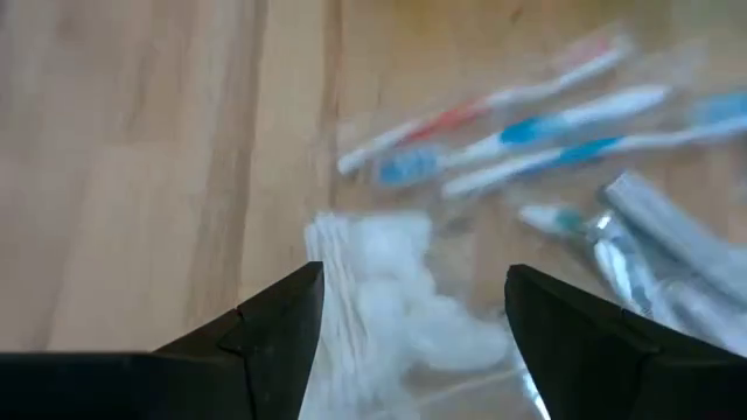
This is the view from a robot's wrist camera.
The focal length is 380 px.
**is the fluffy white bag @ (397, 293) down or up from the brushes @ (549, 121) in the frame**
down

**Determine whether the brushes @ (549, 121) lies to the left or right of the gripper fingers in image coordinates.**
right

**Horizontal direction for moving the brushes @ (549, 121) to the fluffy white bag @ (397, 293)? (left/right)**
left

